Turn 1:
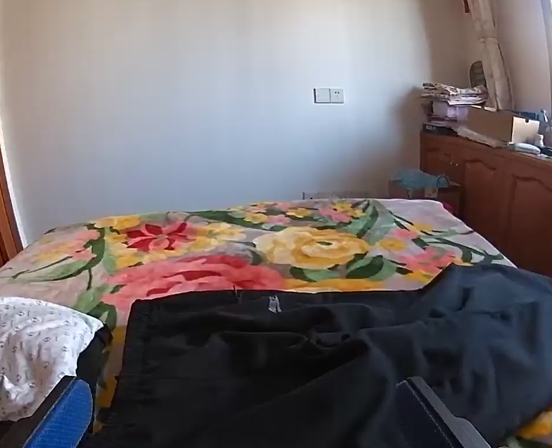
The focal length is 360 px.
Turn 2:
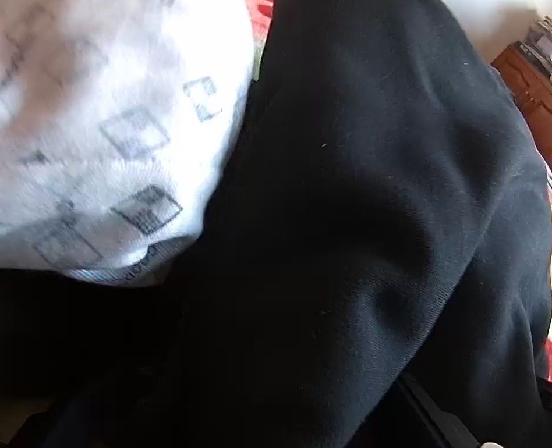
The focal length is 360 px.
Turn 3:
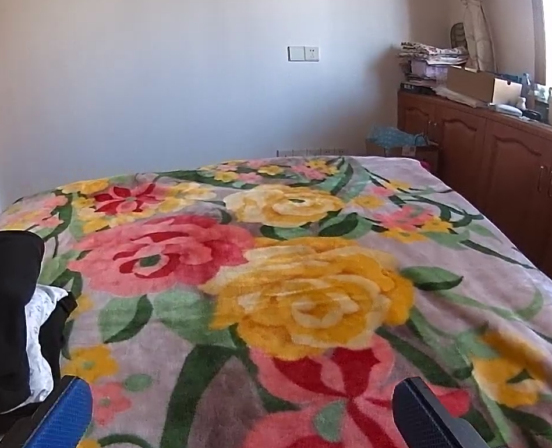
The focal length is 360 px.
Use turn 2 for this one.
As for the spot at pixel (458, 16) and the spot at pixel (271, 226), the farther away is the spot at pixel (458, 16).
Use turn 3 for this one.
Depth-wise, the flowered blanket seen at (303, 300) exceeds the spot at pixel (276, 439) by 0.5 feet.
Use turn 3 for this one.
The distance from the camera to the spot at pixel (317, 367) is 0.9 feet.
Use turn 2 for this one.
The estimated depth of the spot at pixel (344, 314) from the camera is 0.2 feet.
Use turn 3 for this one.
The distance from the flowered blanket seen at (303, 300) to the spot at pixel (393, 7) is 6.9 feet.
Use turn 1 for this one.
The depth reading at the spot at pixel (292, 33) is 5.8 feet.
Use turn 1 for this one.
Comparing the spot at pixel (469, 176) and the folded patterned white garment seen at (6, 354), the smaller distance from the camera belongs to the folded patterned white garment seen at (6, 354).
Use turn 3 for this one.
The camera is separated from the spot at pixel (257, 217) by 1.9 feet.
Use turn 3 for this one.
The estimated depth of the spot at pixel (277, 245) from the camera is 1.6 feet.
